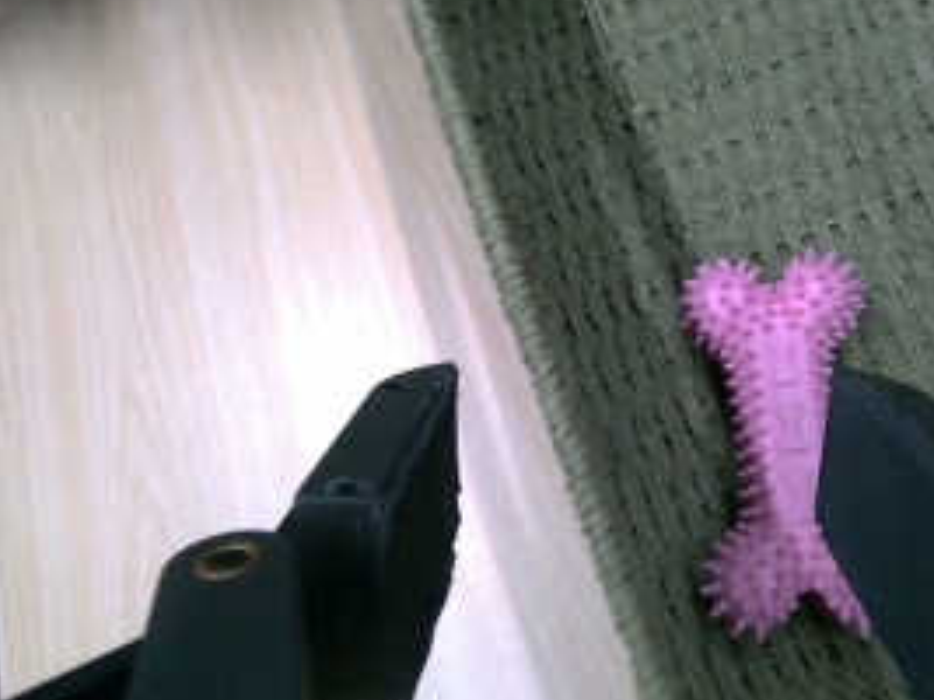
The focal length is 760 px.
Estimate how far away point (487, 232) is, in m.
0.164
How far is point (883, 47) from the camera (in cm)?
29.2
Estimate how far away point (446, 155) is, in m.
0.316
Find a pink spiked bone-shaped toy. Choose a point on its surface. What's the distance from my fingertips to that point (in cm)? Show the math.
Where the fingertips would meet: at (625, 408), depth ≈ 11.2 cm
Pink spiked bone-shaped toy: at (774, 327), depth ≈ 23.6 cm
Ahead = object depth - fingertip depth = 23.6 - 11.2 = 12.4 cm
Right of the fingertips ≈ 5.6 cm
Down from the fingertips ≈ -1.8 cm
Total distance = √(ahead² + right² + down²) = √(12.4² + 5.6² + (-1.8)²) = 13.7 cm
